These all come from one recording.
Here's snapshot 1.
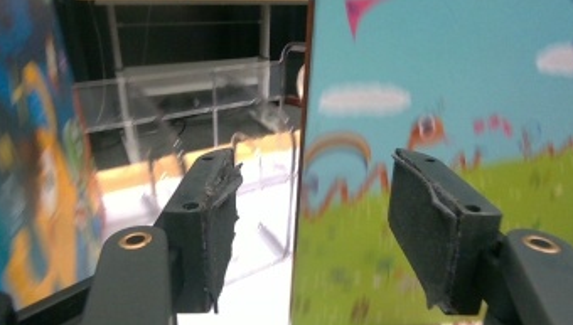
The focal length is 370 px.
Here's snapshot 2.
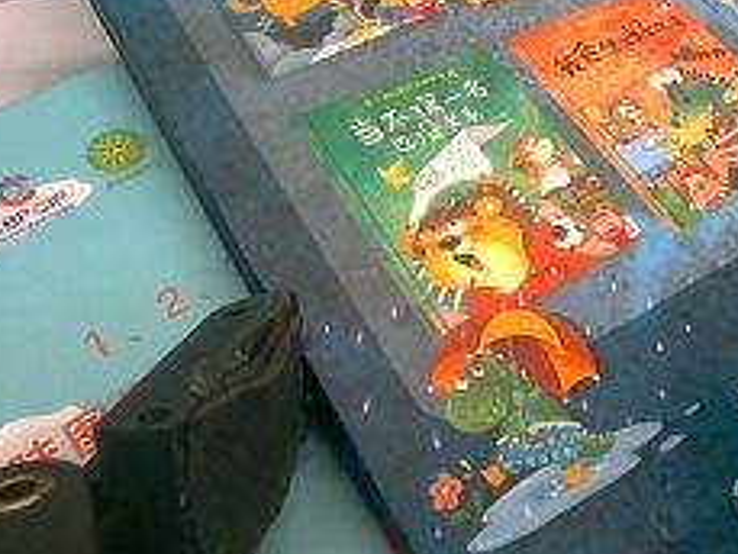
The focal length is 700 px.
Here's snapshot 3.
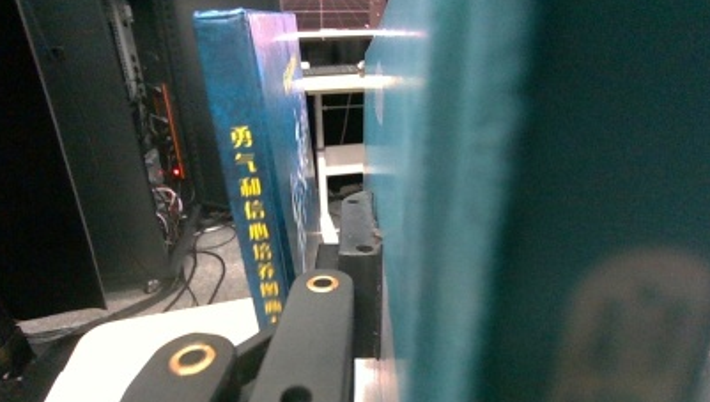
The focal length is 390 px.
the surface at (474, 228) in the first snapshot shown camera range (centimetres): 8.2
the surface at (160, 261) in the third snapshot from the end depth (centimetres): 6.1
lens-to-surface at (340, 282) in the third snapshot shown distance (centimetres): 7.8
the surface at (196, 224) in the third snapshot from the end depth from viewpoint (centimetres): 6.9
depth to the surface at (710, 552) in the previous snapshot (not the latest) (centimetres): 9.6
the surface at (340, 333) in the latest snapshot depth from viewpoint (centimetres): 6.5
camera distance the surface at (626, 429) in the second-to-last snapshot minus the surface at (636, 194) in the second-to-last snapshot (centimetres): -3.9
